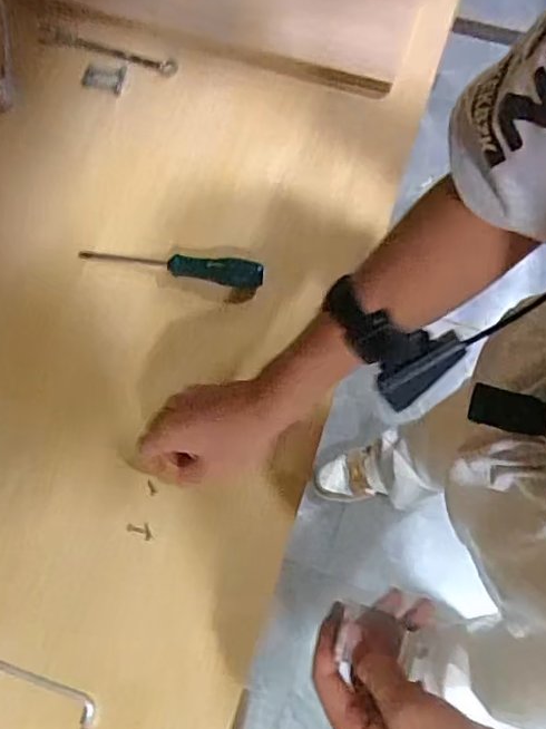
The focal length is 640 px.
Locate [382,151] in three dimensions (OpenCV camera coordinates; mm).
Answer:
(123, -239, 696)

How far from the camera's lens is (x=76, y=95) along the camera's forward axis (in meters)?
0.726

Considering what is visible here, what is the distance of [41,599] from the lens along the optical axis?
572mm

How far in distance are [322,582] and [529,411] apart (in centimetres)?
87.3

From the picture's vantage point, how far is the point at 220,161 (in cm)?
71.1

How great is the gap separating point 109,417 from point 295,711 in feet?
2.779

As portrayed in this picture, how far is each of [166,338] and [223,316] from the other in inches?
2.40

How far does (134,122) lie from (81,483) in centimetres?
41.4

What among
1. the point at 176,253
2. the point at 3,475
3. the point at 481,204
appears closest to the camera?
the point at 481,204

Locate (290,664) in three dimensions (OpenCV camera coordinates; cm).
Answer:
(3.1, 54.5, 121.5)

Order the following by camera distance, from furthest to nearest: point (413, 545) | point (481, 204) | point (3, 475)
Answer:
point (413, 545) → point (3, 475) → point (481, 204)

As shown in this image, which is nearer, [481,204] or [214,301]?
[481,204]

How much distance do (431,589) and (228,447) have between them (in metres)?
0.909

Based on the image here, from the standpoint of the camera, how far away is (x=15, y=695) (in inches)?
21.27

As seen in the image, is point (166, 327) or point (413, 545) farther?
point (413, 545)

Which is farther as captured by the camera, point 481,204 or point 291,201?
point 291,201

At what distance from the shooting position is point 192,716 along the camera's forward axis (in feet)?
1.817

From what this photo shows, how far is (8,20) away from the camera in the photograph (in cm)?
71.4

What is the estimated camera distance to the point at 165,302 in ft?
2.095

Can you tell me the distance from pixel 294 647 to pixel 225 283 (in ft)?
2.737

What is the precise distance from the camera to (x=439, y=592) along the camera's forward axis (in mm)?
1269

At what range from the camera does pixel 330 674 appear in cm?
40.3

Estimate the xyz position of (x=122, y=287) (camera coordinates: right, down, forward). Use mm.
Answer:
(-154, -80, 644)
